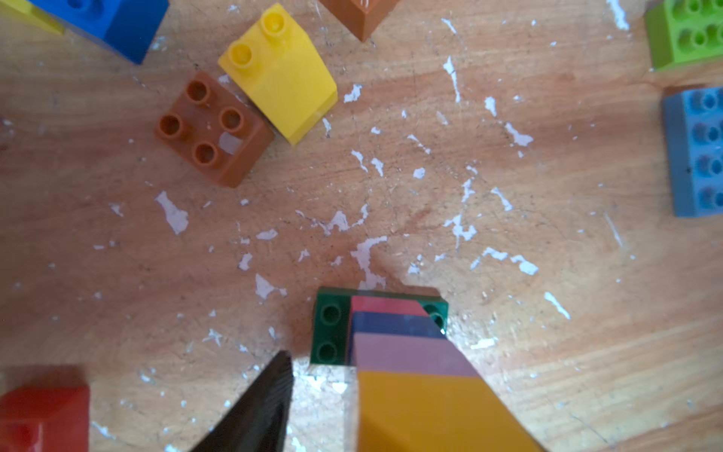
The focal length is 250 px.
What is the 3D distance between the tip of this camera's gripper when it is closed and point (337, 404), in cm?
4.9

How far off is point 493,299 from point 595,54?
13.7 cm

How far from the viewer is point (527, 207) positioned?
5.30 inches

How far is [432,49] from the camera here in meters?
0.129

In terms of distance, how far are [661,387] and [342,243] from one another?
7.71 inches

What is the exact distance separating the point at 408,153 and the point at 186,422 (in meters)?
0.161

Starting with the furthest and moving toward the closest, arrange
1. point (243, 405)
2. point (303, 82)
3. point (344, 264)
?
point (344, 264)
point (303, 82)
point (243, 405)

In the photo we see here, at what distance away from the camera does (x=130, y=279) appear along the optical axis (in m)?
0.117

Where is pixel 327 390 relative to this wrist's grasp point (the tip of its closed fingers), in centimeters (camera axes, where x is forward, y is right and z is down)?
(3.0, -1.9, 2.9)

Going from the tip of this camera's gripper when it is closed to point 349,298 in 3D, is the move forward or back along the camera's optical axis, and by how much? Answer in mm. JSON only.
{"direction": "forward", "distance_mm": 21}

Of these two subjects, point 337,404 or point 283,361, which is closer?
point 283,361

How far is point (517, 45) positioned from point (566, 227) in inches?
3.73

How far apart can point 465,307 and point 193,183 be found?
0.480 ft

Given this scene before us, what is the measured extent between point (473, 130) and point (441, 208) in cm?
4.2

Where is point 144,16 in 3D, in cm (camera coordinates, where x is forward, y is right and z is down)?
(10.8, -9.5, -8.1)

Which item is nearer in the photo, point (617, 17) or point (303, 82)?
point (303, 82)

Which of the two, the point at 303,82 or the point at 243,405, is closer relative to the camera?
the point at 243,405

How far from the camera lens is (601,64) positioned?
0.138 meters

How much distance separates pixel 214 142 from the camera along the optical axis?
0.101 meters

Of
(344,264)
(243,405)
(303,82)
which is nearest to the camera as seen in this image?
(243,405)

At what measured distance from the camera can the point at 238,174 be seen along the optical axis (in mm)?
113

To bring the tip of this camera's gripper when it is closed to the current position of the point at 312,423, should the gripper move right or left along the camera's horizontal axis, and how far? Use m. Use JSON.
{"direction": "left", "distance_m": 0.026}

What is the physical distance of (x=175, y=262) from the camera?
11.8 cm

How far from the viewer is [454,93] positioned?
0.130m

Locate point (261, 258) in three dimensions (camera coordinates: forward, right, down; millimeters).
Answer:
(122, -50, 18)

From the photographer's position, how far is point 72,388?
0.114 metres

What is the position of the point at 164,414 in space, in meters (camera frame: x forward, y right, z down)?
(0.118, -0.094, 0.086)
